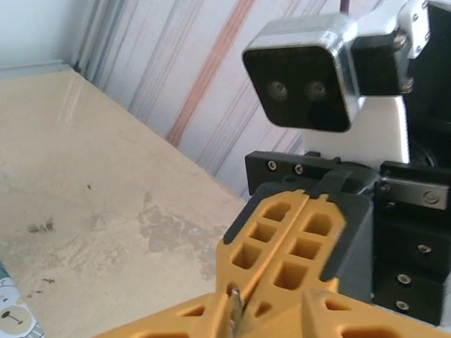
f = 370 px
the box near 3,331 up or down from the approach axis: Down.
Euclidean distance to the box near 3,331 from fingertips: 283 millimetres.
